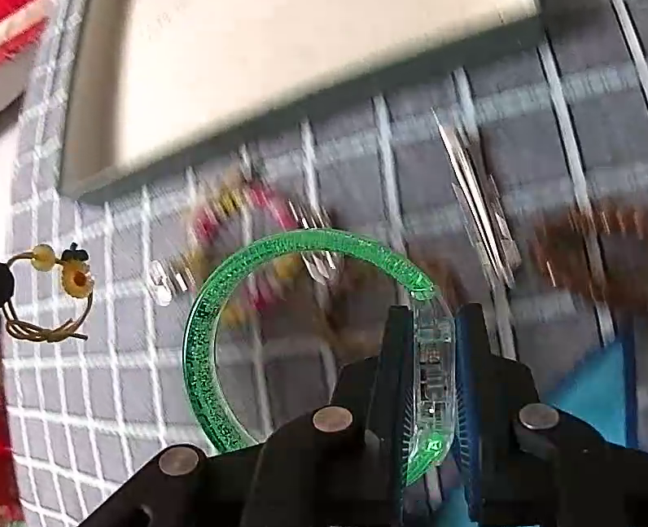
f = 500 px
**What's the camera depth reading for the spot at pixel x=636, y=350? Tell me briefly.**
15.7 cm from the camera.

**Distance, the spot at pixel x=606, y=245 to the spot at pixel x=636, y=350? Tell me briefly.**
Roughly 4.2 cm.

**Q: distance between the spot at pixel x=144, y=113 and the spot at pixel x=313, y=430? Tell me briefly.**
That's roughly 27.0 cm.

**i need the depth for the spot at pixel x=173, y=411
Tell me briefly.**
I'd say 26.3 cm.

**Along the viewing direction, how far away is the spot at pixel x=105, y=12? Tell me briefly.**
Roughly 32.1 cm.

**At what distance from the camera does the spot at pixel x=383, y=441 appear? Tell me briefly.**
Roughly 7.8 cm.

